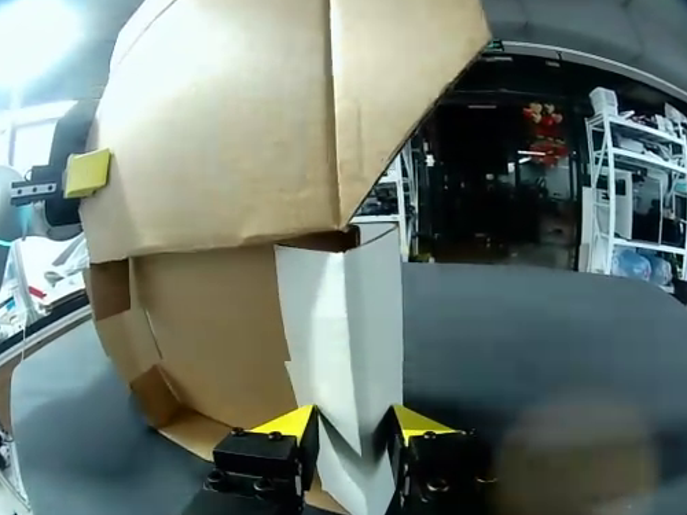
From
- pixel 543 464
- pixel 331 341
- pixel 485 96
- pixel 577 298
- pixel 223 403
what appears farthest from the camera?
pixel 485 96

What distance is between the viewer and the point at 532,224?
2774 millimetres

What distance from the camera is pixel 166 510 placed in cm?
10.1

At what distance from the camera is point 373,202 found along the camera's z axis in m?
2.85

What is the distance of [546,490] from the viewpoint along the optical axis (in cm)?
9.2

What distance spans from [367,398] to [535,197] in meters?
3.44

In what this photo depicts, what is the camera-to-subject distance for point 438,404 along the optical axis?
0.19 meters

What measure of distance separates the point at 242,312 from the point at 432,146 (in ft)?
10.94

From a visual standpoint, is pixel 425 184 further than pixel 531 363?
Yes

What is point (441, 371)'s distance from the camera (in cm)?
23.4

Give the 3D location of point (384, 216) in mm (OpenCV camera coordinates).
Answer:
(393, -407, 2797)

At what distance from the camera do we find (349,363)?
0.254ft

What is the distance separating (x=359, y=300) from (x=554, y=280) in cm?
51.6

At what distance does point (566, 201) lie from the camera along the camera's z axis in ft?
8.17

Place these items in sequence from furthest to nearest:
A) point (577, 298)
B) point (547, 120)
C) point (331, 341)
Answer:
point (547, 120), point (577, 298), point (331, 341)

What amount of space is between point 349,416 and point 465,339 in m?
0.24

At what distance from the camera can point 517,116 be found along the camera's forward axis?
8.287 feet

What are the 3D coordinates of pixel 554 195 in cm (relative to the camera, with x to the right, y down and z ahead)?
(232.6, -77.8, 255.8)

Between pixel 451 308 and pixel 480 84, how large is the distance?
134.44 inches

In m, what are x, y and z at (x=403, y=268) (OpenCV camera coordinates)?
(0.124, 0.022, 0.592)

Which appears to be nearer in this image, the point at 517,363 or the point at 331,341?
the point at 331,341

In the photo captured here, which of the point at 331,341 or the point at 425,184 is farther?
the point at 425,184

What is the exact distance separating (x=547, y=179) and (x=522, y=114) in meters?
0.77
